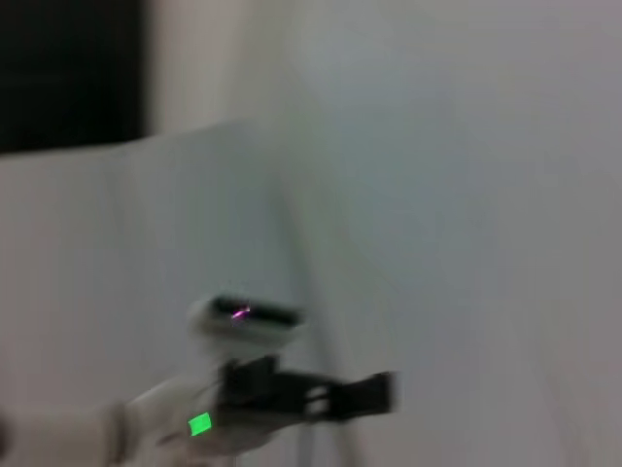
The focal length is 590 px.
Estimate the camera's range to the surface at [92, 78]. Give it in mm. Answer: about 3669 mm
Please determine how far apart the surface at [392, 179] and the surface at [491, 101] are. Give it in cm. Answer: about 26.2 cm
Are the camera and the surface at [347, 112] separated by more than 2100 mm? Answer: no
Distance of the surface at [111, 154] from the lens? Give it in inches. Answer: about 62.5 in
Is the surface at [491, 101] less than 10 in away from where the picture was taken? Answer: no
